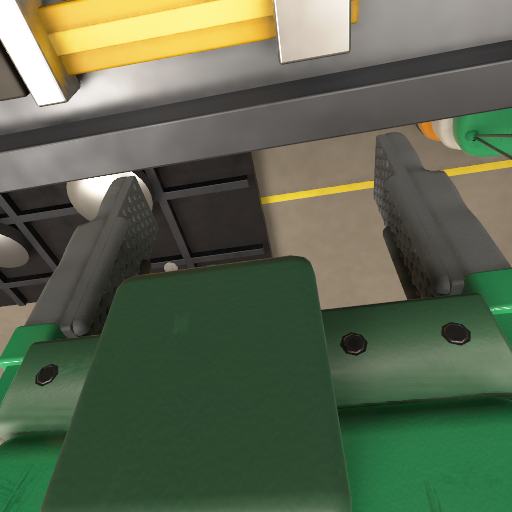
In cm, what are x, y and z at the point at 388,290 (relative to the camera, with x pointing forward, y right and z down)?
(168.6, 59.7, 15.5)

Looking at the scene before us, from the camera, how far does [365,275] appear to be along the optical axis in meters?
1.616

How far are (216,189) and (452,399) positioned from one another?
1174 mm

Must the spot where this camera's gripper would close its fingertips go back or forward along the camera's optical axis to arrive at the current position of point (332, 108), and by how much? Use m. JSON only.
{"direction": "forward", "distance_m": 0.069}

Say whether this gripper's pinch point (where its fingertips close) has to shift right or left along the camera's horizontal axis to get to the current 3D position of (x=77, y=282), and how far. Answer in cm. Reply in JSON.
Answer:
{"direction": "left", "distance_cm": 5.3}

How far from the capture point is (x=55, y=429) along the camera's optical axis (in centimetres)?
6.8

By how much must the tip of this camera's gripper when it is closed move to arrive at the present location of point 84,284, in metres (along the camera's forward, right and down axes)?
(-0.047, -0.050, 0.038)

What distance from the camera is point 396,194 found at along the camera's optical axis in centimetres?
11.5

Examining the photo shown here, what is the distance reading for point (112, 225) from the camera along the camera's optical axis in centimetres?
12.8

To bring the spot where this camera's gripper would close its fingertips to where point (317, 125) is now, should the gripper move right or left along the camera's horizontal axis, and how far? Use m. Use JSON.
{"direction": "right", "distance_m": 0.038}

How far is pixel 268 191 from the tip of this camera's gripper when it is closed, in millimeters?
1176

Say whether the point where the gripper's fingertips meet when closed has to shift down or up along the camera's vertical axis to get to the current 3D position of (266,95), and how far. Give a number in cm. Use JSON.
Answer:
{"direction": "up", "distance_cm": 6.9}

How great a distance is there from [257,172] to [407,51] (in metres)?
1.046

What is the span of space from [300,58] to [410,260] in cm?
14.6

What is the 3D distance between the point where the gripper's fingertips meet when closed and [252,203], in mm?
1130

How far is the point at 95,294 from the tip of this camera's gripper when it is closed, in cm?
7.8

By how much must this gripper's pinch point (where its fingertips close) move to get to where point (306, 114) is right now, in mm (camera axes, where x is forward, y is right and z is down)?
(71, 30, -56)

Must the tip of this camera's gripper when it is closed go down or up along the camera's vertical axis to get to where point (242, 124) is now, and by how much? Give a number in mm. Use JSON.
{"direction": "up", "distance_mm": 52}

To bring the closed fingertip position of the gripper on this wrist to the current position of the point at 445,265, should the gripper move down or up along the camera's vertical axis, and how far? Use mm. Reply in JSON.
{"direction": "down", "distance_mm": 32}

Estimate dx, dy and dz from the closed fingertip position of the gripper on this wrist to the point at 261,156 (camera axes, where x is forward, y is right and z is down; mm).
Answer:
(1064, 18, -295)
